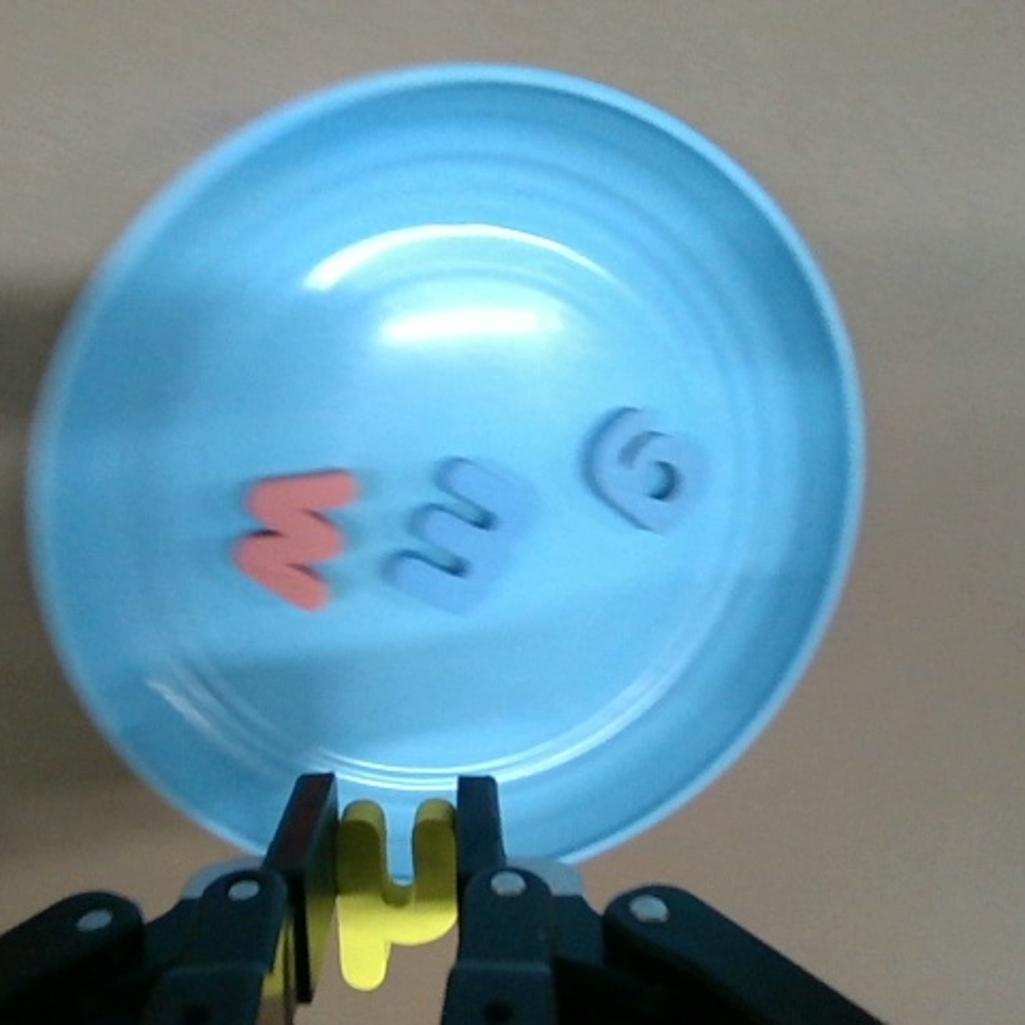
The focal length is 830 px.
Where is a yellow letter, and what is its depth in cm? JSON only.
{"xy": [385, 917], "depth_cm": 14.3}
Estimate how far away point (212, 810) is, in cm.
19.8
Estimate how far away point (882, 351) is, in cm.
23.2
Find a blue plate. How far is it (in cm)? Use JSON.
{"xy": [191, 255], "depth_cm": 17.0}
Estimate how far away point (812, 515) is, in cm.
21.7
